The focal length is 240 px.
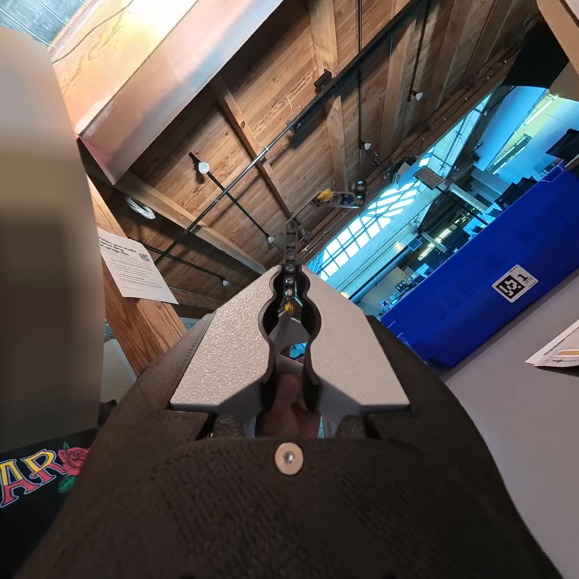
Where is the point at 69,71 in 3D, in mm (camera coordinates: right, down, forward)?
(-1222, -1210, 1347)

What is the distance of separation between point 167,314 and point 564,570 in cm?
111.7

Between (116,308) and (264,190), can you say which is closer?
(116,308)

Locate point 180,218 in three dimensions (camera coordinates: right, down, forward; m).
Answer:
(-1.300, -0.849, 2.905)

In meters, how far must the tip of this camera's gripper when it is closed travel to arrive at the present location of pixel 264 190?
4.063

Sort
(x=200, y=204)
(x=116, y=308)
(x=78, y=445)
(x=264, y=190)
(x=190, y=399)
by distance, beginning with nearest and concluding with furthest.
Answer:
(x=190, y=399), (x=78, y=445), (x=116, y=308), (x=200, y=204), (x=264, y=190)

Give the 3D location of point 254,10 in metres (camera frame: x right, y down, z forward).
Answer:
(-0.184, -1.451, 1.261)

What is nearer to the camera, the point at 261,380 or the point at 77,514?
the point at 77,514

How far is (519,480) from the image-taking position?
126 mm

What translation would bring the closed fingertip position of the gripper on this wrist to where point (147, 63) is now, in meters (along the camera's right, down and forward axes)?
(-0.886, -1.400, 1.368)

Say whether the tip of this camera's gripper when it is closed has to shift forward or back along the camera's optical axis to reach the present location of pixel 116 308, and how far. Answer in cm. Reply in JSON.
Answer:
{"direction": "forward", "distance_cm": 80.6}

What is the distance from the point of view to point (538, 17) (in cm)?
479.8

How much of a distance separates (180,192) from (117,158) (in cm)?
158.6

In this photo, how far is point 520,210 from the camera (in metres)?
0.306

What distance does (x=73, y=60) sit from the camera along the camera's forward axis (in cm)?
133.1

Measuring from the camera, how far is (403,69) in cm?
352.4

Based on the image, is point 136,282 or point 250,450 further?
point 136,282

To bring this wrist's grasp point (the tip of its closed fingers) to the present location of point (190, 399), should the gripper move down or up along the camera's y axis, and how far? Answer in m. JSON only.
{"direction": "down", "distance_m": 0.044}

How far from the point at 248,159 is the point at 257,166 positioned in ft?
0.614

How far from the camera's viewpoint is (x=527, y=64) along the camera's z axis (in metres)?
1.296

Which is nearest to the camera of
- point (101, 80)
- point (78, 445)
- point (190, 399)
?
point (190, 399)

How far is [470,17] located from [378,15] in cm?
240.9

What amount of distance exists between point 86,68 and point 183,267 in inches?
111.35

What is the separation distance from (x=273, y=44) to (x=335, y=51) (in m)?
0.675

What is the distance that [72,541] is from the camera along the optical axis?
0.138ft

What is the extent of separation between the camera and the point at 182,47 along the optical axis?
1485 millimetres

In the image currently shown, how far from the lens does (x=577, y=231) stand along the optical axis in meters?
0.292
